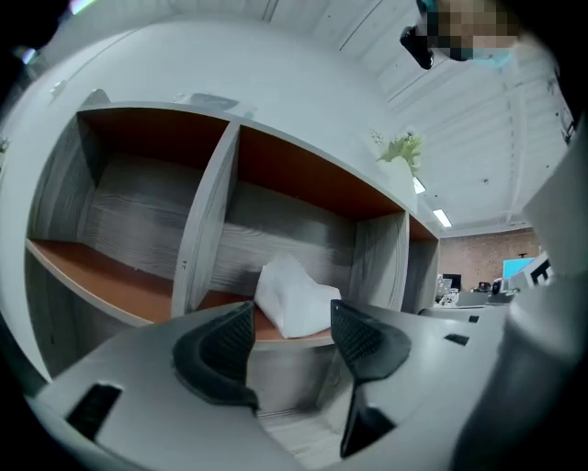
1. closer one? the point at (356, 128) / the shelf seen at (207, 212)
the shelf seen at (207, 212)
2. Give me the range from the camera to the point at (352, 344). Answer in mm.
60mm
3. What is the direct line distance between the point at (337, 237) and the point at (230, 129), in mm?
281mm
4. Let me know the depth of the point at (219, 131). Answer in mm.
122mm
